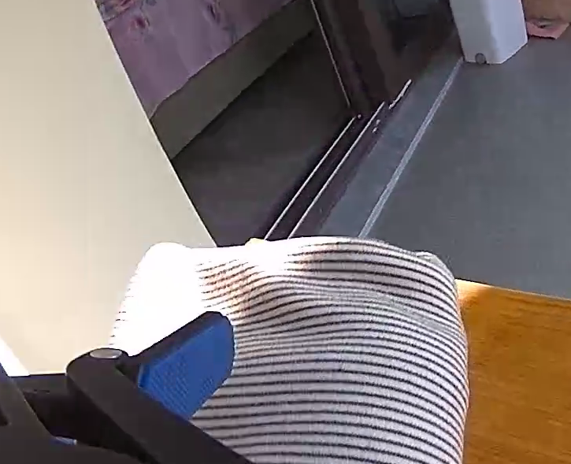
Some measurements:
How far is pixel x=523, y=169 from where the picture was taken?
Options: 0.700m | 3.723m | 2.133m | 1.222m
1.222m

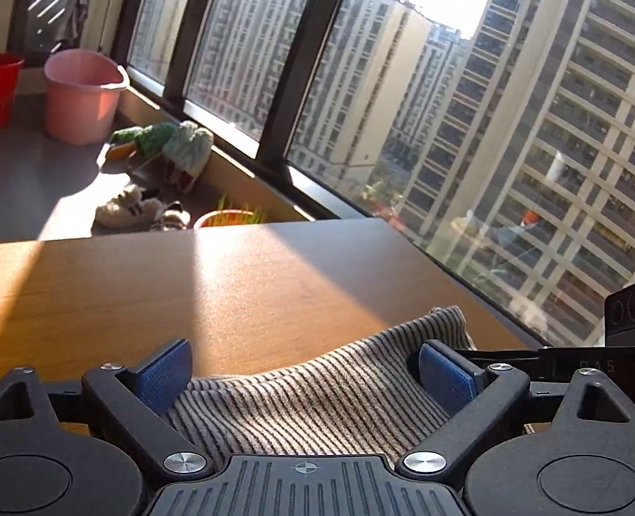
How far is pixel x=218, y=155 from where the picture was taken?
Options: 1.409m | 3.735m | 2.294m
1.409m

